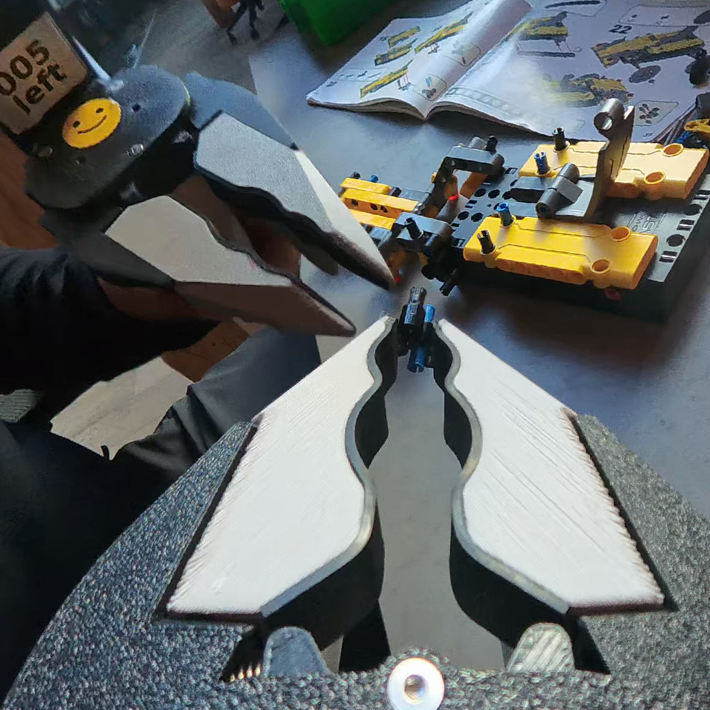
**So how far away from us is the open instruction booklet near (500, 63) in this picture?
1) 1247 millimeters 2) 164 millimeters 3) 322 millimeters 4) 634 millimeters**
3

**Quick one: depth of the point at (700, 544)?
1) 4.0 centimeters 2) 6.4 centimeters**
2

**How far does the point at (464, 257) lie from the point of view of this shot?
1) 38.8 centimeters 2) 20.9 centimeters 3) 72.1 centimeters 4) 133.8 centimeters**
2

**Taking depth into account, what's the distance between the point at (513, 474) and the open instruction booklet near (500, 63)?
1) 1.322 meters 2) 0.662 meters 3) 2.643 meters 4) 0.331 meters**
4

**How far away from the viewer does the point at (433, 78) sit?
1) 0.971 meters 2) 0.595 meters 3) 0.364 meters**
3

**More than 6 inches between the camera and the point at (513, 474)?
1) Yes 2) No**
2

